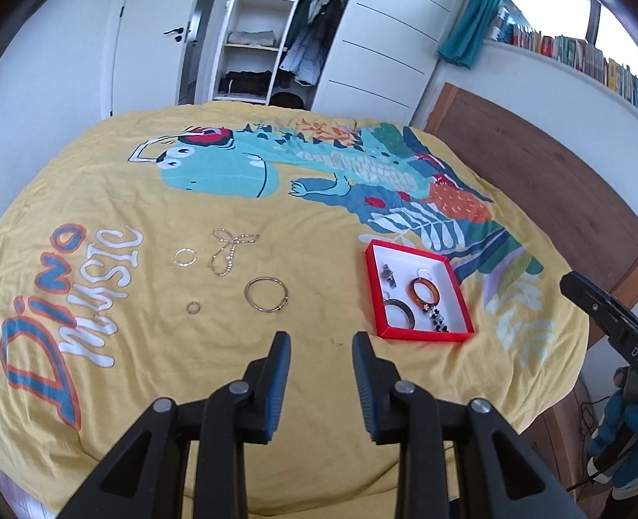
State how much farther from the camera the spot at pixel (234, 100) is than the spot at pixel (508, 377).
969mm.
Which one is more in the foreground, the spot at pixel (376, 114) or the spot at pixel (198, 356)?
The spot at pixel (198, 356).
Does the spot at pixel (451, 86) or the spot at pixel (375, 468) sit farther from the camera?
The spot at pixel (451, 86).
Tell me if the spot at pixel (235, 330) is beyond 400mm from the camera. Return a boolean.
False
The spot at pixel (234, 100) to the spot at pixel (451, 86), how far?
1371mm.
